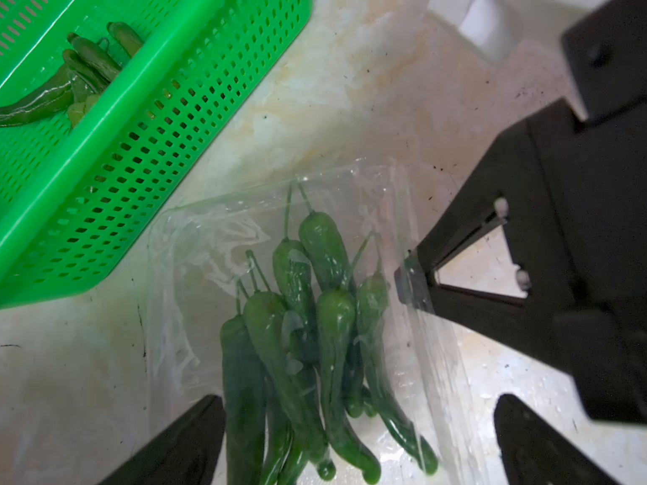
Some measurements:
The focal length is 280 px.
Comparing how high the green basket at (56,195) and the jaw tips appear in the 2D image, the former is higher.
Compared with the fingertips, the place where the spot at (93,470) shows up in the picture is lower.
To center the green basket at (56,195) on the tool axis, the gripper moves 0.137 meters to the left and 0.050 meters up.
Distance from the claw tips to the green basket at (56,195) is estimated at 0.160 meters.
